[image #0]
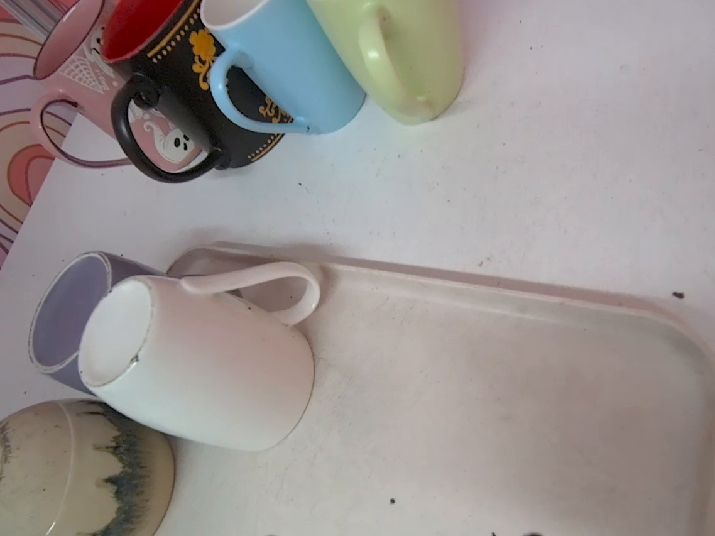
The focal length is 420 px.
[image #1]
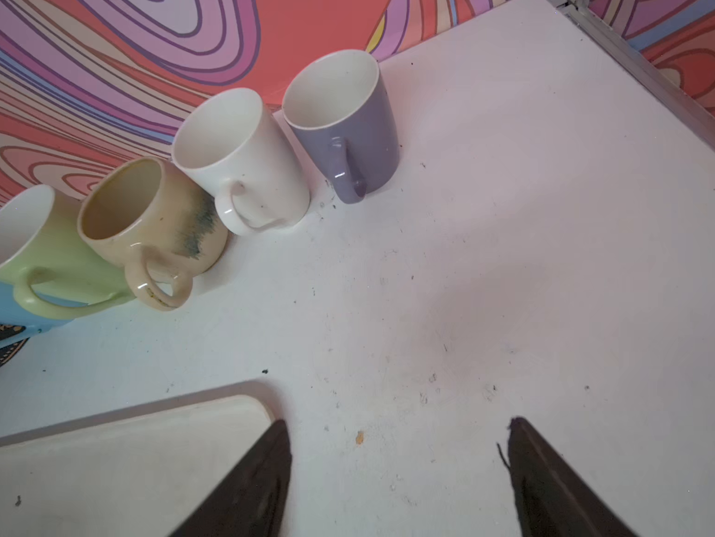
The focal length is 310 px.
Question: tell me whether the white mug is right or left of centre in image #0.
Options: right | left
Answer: left

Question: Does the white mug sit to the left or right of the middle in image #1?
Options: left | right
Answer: left

